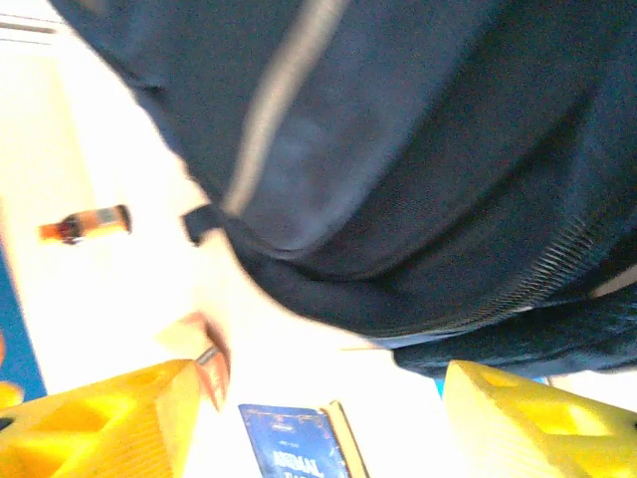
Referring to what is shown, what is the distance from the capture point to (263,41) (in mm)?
177

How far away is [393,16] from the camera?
0.130 meters

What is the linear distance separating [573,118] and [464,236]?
0.052m

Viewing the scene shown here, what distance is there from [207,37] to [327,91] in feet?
0.314

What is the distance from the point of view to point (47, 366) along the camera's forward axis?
563mm

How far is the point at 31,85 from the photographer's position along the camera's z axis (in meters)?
0.593

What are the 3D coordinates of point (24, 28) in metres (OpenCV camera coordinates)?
(-0.437, -0.314, 0.581)

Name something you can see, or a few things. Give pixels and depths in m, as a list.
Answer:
- zipper teeth (557, 254): 0.106 m

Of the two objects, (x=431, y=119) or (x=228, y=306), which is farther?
(x=228, y=306)

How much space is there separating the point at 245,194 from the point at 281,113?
54mm

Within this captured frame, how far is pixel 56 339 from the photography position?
0.574m

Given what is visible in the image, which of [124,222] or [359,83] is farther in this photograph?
[124,222]

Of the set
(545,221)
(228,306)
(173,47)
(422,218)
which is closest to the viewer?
(545,221)

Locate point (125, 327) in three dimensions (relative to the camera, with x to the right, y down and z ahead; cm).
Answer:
(-31.0, 14.7, 63.3)

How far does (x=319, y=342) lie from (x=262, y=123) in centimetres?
16.7

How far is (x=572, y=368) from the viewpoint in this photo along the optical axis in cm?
11.9

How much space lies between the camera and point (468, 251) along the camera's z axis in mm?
145

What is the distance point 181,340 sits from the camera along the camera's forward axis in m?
0.386
